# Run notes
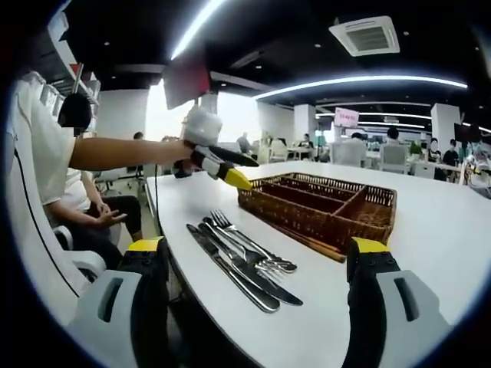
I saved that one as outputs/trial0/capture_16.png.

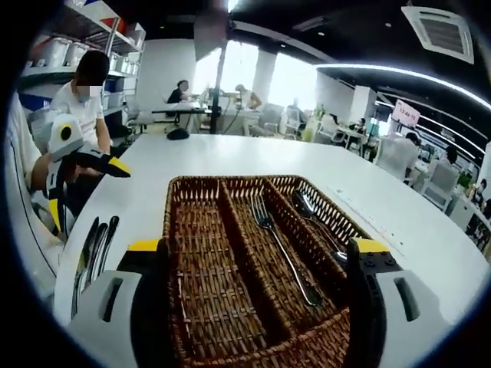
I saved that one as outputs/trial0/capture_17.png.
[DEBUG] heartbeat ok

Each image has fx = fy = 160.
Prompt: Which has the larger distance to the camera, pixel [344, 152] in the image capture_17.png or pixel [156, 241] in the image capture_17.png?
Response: pixel [344, 152] in the image capture_17.png

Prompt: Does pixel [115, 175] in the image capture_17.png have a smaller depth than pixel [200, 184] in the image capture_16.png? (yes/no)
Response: yes

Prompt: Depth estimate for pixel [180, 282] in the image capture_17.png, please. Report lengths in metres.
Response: 0.13

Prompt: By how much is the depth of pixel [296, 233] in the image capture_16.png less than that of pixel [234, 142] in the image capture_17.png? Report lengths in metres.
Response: 0.40

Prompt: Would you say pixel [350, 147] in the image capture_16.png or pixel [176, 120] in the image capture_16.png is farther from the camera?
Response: pixel [176, 120] in the image capture_16.png

